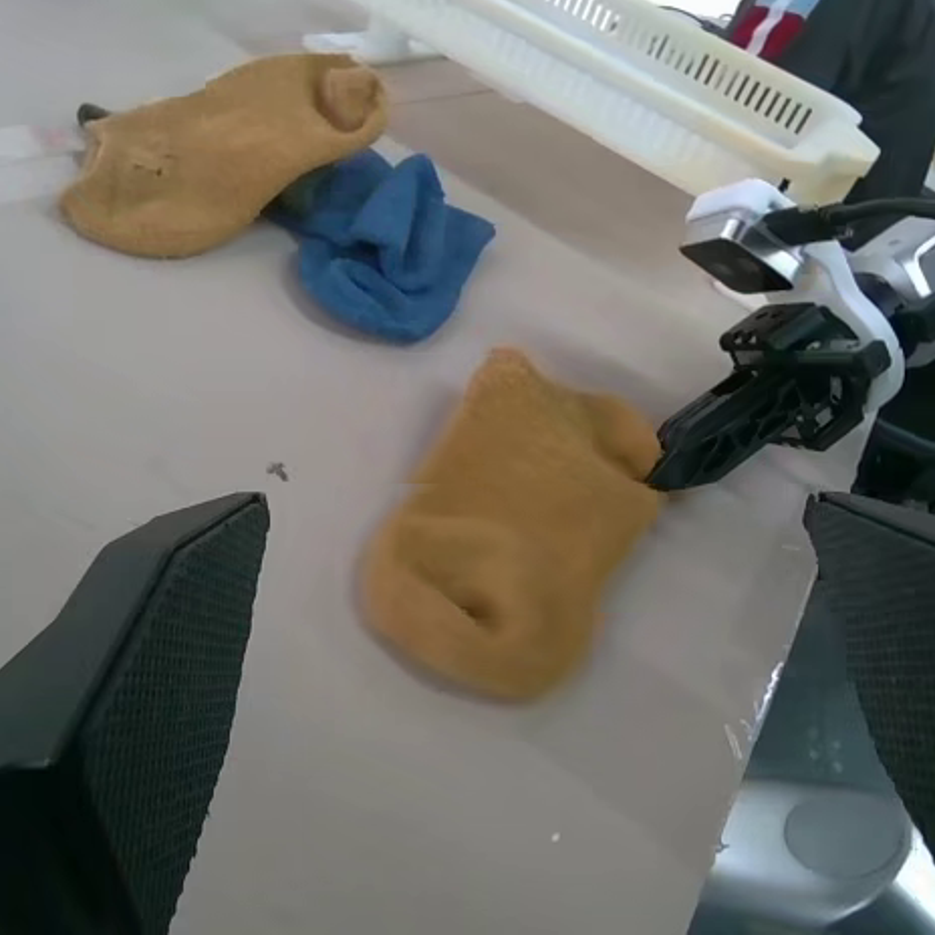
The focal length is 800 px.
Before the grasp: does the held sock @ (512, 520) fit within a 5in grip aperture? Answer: yes
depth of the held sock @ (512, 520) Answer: 10.8in
